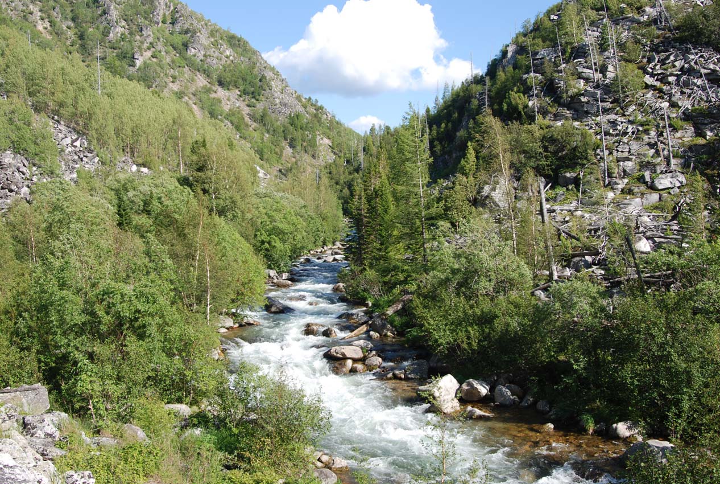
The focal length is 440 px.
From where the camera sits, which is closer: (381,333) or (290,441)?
(290,441)

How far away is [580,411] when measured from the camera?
2073cm

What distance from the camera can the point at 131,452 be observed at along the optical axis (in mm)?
13977

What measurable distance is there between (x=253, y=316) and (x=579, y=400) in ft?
94.6

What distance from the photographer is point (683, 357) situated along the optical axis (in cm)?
1672

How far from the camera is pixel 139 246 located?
30.2m

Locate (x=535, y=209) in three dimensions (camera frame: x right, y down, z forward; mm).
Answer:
(17180, -3202, 43188)

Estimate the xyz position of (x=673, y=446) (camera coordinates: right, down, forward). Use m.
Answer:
(10.28, 6.68, 14.45)

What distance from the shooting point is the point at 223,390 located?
18.1m

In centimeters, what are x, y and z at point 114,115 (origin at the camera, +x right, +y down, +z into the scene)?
(-4444, -2286, 7969)

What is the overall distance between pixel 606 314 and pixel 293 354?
65.7 feet

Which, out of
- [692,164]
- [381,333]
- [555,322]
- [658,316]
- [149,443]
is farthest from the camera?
[692,164]

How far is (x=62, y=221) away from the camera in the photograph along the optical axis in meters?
34.7

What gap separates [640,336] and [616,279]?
1093 cm

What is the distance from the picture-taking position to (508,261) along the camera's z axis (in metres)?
29.4

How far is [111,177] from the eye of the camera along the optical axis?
59000 millimetres

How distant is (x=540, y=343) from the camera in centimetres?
2350

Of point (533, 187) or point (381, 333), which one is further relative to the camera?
point (533, 187)

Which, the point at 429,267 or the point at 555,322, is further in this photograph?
the point at 429,267

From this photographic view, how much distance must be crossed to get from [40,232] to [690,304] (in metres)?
44.1

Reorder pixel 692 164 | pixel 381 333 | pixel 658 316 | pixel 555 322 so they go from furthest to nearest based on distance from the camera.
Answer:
pixel 692 164 > pixel 381 333 > pixel 555 322 > pixel 658 316

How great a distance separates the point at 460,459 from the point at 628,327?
9.03m

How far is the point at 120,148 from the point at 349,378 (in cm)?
6940
